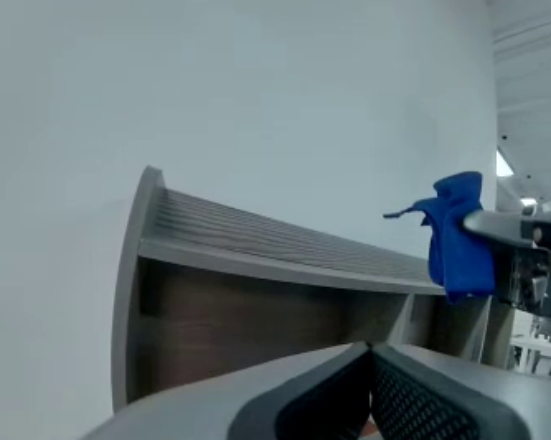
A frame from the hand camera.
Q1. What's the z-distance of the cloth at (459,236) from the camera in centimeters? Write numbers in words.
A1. nineteen centimetres

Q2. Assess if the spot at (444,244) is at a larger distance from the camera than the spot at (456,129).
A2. no

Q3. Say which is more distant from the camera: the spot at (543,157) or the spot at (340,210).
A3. the spot at (543,157)

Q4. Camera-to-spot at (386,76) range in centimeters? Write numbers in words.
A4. forty-six centimetres

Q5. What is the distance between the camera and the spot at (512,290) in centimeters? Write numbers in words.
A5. eighteen centimetres

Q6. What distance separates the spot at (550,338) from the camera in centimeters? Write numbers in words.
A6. one hundred twenty-three centimetres

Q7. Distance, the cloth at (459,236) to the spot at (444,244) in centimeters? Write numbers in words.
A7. two centimetres

